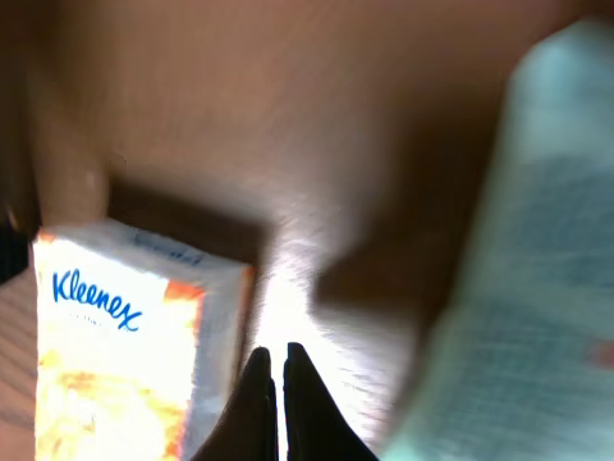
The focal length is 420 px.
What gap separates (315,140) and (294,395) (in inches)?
2.41

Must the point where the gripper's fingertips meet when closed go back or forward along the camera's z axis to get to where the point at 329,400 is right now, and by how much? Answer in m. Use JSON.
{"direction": "back", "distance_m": 0.025}

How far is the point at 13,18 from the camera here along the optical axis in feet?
0.387

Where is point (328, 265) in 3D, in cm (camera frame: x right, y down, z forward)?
(0.5, 0.9, 11.0)

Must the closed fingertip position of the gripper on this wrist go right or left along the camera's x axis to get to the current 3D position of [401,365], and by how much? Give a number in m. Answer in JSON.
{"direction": "right", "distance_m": 0.033}

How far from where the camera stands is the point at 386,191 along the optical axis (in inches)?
4.05

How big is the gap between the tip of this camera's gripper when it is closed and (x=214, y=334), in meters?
0.017

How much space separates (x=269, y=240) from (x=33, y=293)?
0.090 meters

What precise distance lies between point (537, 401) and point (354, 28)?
0.323ft

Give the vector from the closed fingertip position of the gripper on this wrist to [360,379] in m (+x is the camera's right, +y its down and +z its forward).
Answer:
(0.023, 0.006, 0.019)

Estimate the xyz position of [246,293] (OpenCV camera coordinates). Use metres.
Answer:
(-0.017, 0.017, 0.114)

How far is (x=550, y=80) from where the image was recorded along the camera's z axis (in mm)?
91

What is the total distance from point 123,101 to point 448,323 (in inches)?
4.18

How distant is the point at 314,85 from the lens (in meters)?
0.102

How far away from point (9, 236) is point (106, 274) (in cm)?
5.8

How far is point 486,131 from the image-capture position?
0.096 meters

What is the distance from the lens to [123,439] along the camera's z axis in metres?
0.101

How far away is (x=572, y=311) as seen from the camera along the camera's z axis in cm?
9.9

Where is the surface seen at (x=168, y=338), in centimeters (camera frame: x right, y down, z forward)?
(-3.2, 2.5, 9.3)

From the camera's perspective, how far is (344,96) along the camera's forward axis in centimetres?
10.1

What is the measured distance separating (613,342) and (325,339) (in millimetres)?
65

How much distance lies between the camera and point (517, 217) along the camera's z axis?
0.320 feet
